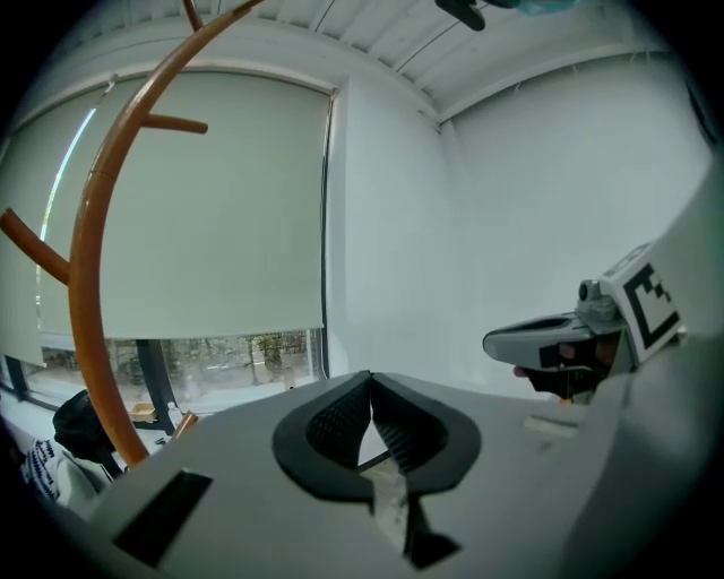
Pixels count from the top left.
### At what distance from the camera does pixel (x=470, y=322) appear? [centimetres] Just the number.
127.0

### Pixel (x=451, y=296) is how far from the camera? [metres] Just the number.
1.205

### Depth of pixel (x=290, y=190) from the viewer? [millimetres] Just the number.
765

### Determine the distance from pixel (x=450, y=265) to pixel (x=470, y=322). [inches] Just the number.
20.3

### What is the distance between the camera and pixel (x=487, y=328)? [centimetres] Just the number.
116.1

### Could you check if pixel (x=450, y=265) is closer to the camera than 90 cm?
No.

